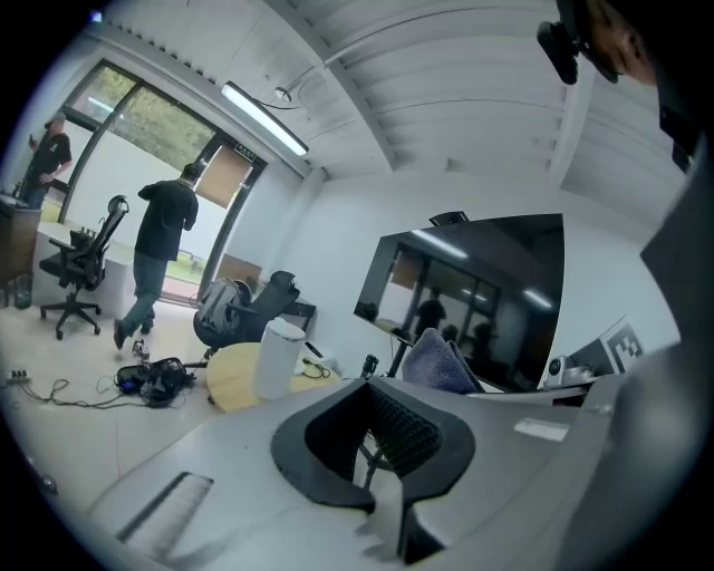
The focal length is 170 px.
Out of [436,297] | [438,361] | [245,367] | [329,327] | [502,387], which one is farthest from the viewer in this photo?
[329,327]

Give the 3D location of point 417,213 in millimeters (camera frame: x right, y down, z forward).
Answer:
(534, -692, 1486)

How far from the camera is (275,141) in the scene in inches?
70.74

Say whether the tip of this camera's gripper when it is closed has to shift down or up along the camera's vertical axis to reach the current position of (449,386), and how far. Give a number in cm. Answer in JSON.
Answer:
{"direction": "down", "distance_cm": 3.6}

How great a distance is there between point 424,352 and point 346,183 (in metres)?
2.546

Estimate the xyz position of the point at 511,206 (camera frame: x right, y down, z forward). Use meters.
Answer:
(1.256, -0.666, 1.056)

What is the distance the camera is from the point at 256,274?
2.229 m

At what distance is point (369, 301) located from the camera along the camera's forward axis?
1.240m

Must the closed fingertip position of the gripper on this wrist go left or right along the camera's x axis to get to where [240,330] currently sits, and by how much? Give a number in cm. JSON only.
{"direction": "left", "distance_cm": 83.9}

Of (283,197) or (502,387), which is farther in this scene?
(283,197)

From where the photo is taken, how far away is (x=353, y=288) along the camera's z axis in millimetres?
1650

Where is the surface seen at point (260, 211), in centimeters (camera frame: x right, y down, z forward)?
(-149.4, -111.1, 215.9)

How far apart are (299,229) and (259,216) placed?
63.6 centimetres

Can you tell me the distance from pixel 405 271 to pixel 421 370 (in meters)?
0.927

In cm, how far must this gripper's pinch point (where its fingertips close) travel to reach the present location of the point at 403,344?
98.1

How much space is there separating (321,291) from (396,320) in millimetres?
1110

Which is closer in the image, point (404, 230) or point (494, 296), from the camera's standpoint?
point (494, 296)

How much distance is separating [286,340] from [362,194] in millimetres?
1981

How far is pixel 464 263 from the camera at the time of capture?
0.723 metres

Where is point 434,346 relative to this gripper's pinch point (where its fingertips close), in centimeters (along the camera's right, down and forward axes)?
(6.2, 0.4, 4.0)

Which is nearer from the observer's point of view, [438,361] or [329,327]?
[438,361]

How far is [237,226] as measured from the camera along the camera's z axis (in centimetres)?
198.2

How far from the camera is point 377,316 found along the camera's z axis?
112.2 cm

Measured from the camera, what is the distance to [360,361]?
4.612 feet

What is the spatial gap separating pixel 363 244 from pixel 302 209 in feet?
4.425

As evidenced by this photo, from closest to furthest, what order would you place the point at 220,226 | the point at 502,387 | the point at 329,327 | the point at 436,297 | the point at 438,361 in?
the point at 438,361 → the point at 502,387 → the point at 436,297 → the point at 329,327 → the point at 220,226

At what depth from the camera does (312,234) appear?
7.184ft
